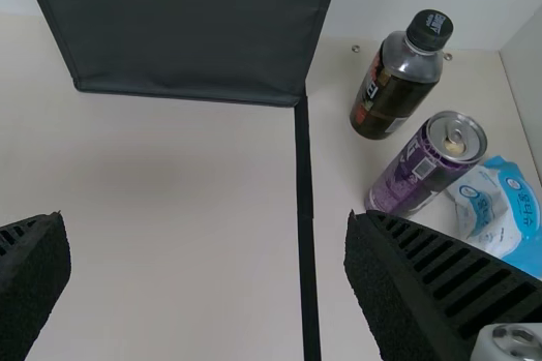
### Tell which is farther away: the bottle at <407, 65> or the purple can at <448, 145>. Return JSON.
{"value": "bottle"}

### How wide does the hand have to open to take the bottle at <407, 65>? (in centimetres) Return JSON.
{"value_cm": 6.9}

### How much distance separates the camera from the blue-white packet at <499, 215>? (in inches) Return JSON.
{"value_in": 16.8}

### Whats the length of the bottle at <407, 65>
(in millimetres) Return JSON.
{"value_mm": 163}

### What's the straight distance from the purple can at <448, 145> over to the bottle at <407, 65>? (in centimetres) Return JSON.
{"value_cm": 11.4}

